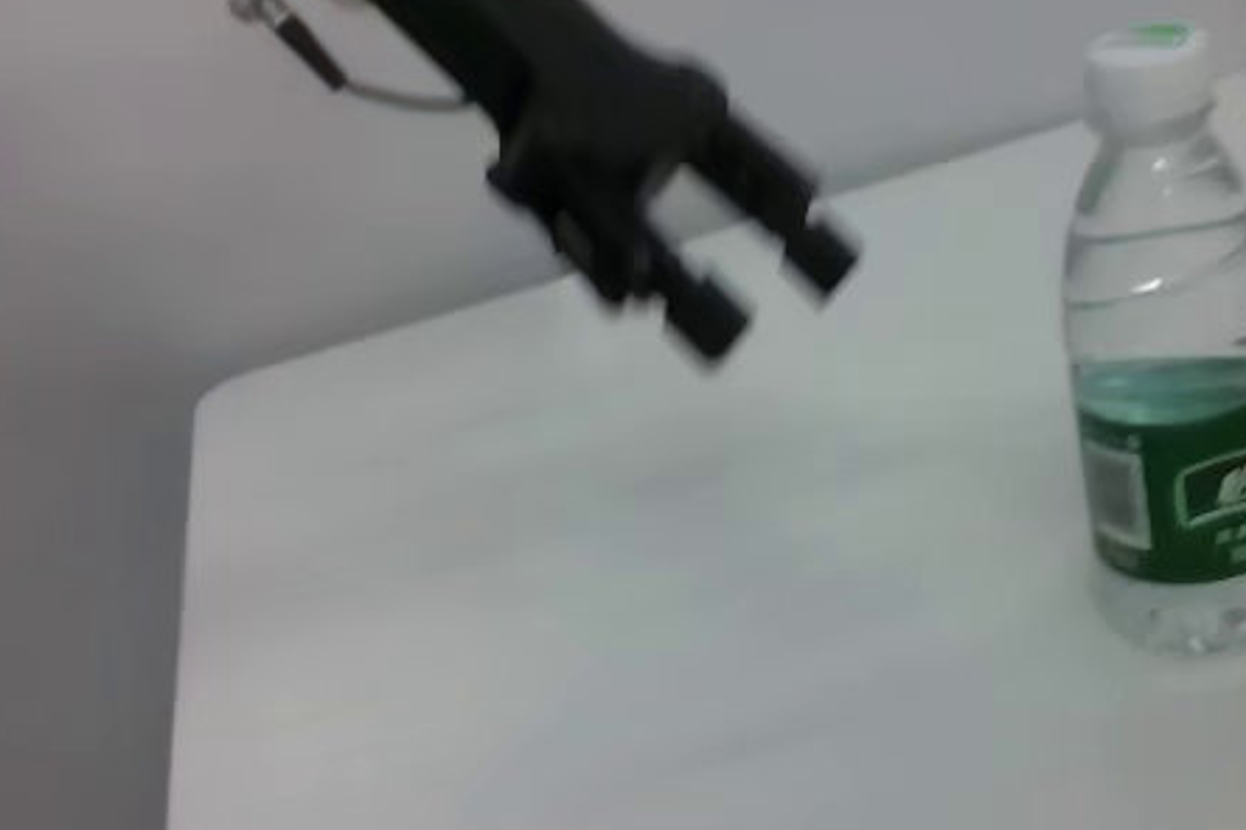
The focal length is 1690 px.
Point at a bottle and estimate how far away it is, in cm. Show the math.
Location: (1171, 293)
Opposite edges: (1162, 25), (1187, 653)
Apparent span = sqrt((1187 - 1162)**2 + (653 - 25)**2) = 628 px
Actual span ~ 18.0 cm
Depth = focal length * actual span / apparent span = 1690 * 18.0 / 628 = 48.4 cm
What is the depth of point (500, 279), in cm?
89.8
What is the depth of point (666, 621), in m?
0.58
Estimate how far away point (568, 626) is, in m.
0.59
